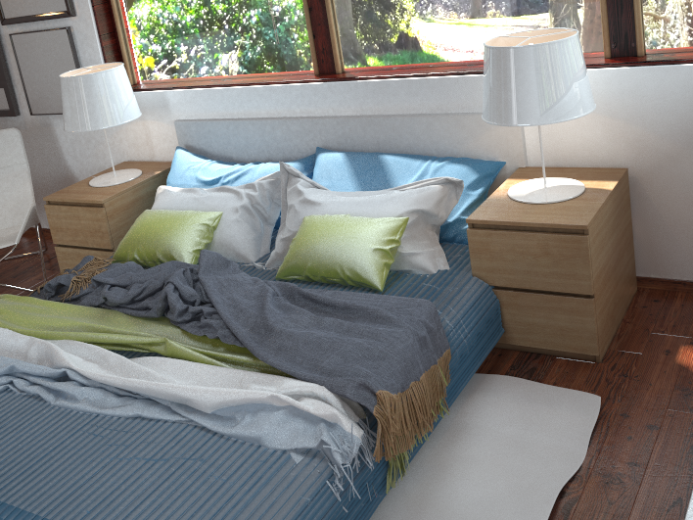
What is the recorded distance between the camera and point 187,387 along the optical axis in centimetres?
250

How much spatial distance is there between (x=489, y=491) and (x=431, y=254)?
101cm

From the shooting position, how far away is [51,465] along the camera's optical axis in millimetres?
2428

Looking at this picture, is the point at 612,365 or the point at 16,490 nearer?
the point at 16,490

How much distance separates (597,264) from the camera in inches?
119

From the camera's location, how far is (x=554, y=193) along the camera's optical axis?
10.5ft

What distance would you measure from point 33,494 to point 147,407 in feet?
1.32

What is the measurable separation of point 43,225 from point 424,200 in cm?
301

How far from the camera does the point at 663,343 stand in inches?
125

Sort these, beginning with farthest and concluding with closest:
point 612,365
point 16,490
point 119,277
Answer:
point 119,277
point 612,365
point 16,490

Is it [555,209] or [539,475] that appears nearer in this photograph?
[539,475]

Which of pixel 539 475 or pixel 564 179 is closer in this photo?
pixel 539 475

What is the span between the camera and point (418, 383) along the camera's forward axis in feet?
8.25

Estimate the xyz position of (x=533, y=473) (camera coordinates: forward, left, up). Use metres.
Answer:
(2.59, -0.53, -0.60)

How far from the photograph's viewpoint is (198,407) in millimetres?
2491

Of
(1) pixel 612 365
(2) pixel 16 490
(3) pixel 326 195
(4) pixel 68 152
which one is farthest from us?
(4) pixel 68 152

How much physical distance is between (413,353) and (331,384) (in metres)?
0.30

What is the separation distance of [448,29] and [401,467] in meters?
1.96

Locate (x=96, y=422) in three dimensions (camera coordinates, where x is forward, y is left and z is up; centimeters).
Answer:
(261, 75, -48)

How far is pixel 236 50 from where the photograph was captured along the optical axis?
167 inches

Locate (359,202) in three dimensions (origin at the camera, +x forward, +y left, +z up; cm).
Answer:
(339, -5, 23)

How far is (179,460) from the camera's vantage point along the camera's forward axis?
2.37 m

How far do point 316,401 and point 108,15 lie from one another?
120 inches
